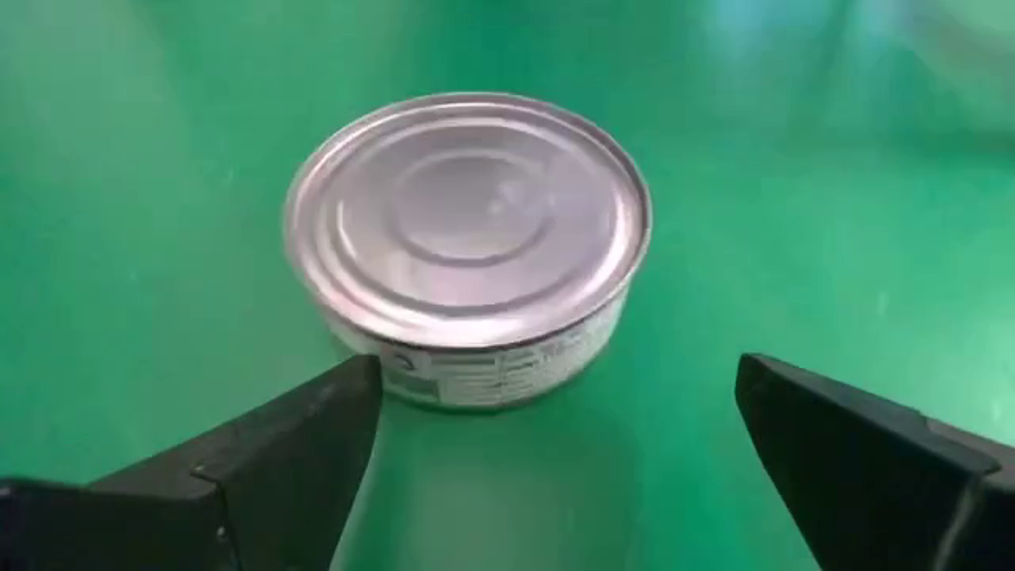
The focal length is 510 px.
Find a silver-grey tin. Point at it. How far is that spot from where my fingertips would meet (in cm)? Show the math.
Where the fingertips would meet: pixel (562, 375), depth ≈ 10.9 cm
Silver-grey tin: pixel (470, 211), depth ≈ 11.5 cm
Forward = object depth - fingertip depth = 11.5 - 10.9 = 0.6 cm
Right of the fingertips ≈ -2.0 cm
Down from the fingertips ≈ -3.6 cm
Distance = sqrt(forward^2 + right^2 + down^2) = sqrt(0.6^2 + (-2.0)^2 + (-3.6)^2) = 4.2 cm
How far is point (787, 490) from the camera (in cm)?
9.0
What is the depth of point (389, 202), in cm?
11.7
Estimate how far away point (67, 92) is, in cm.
20.8
